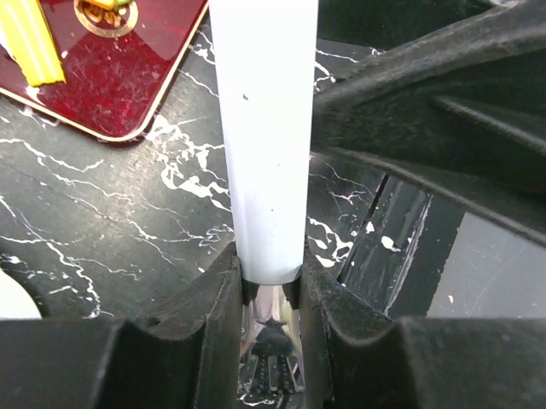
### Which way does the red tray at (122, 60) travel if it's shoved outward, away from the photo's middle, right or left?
Left.

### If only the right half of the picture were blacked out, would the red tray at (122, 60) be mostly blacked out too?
No.

